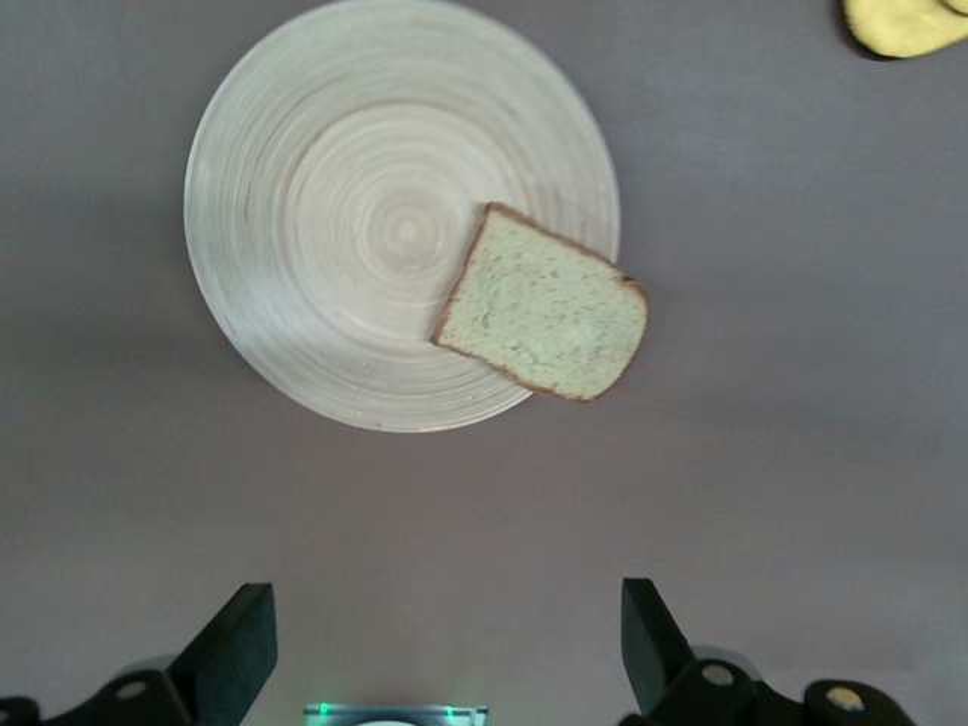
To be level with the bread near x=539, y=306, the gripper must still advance 0.276 metres.
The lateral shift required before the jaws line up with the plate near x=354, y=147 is 0.086 metres left.
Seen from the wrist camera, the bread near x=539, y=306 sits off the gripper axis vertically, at 0.085 metres up.
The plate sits 0.419 metres from the camera.
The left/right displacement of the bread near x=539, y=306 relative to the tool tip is 0.047 metres right.
